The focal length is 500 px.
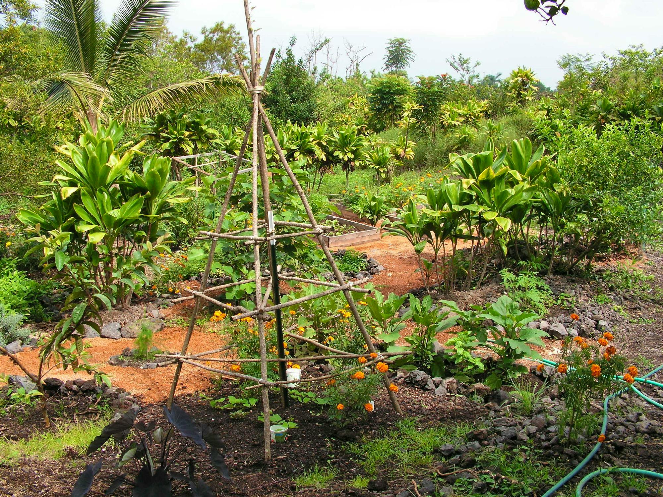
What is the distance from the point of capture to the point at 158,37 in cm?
1091

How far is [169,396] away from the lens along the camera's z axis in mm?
3430

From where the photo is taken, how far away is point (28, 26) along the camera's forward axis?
45.8ft

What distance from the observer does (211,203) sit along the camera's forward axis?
17.3 feet

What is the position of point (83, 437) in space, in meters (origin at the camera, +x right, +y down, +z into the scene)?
(-1.47, 1.12, 2.95)

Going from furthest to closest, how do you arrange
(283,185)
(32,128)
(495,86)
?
1. (495,86)
2. (32,128)
3. (283,185)

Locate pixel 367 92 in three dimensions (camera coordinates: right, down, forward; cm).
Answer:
(178, -772, 2464)

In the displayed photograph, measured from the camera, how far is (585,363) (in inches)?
116

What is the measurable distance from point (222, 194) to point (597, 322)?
4.11 m

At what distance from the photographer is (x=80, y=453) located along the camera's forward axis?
285 cm

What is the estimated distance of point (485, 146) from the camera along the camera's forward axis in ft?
19.5

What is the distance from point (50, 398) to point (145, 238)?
2282 millimetres

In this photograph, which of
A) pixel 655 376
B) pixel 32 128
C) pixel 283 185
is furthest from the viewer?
pixel 32 128

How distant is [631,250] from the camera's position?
675 centimetres

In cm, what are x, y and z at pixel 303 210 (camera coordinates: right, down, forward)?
(-30, -41, 535)

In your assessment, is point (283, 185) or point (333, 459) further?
point (283, 185)

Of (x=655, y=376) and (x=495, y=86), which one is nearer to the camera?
(x=655, y=376)

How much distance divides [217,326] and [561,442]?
3.32 meters

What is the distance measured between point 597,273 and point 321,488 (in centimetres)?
472

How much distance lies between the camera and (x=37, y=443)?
9.50 ft

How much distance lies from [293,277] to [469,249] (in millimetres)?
3927

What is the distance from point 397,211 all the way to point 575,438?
678 centimetres

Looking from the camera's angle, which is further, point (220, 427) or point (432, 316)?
point (432, 316)
